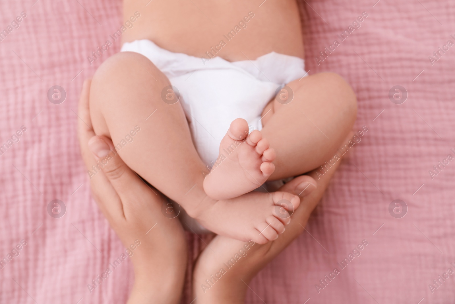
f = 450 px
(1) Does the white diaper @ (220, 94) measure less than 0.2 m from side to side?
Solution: yes
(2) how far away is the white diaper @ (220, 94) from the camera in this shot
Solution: 366 mm
